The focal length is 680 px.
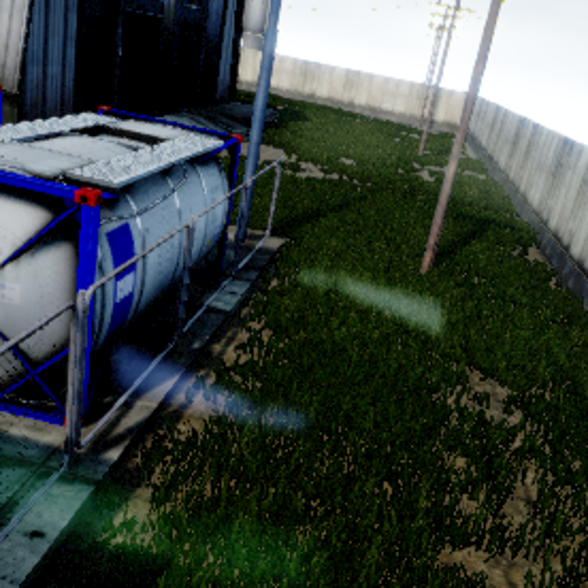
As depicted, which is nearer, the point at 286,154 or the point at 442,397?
the point at 442,397

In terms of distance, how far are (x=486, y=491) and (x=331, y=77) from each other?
198 ft

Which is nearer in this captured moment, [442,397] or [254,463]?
[254,463]

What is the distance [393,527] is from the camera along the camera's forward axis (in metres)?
7.58

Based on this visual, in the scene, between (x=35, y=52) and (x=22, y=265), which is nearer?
(x=22, y=265)

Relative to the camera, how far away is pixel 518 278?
1888 centimetres

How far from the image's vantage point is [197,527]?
7.17m

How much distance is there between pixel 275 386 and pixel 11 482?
13.2 feet

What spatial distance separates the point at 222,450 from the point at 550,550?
3.99 meters

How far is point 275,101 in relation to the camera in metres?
60.2

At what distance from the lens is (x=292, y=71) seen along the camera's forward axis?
65.0 meters

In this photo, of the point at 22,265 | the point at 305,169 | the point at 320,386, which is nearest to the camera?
the point at 22,265

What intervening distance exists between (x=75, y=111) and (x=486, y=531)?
72.5ft

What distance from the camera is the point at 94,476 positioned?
7744 millimetres

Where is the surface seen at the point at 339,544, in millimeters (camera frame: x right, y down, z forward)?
(491, 2690, 7116)

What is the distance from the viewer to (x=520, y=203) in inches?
1155

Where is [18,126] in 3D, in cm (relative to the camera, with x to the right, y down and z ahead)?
(-423, -253, 1071)

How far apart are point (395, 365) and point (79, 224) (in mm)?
5915

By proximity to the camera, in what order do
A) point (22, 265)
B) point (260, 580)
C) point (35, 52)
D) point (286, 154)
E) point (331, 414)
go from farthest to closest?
point (286, 154) → point (35, 52) → point (331, 414) → point (22, 265) → point (260, 580)

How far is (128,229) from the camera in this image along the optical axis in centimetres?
923

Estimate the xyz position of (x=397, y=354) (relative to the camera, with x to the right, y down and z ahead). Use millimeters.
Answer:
(1919, 1157, 12559)

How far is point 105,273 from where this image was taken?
8.47 meters

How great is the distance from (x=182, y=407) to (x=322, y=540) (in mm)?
3331
